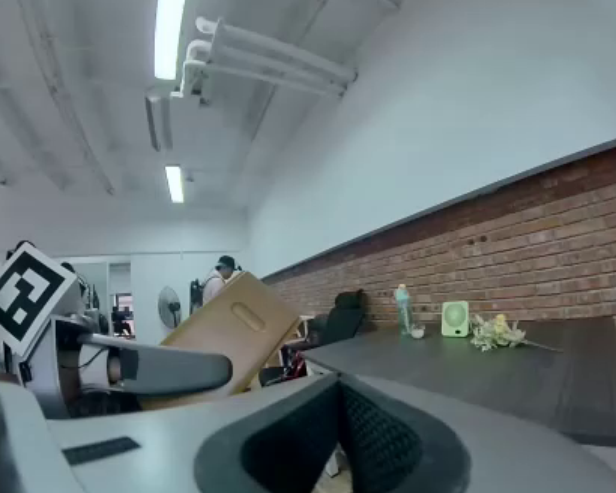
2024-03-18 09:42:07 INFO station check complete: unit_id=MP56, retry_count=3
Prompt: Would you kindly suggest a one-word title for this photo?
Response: Workshop

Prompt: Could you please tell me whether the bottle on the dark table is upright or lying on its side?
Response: The bottle is standing upright.

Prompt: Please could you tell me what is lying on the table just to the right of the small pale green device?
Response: A bunch of flowers

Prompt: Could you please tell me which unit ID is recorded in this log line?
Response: The unit ID recorded in the log line is MP56.

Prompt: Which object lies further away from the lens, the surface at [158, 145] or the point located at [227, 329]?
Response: The surface at [158, 145].

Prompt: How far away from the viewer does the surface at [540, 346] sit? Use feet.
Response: Approximately 1.5ft.

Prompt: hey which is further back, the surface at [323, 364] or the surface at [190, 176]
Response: The surface at [190, 176].

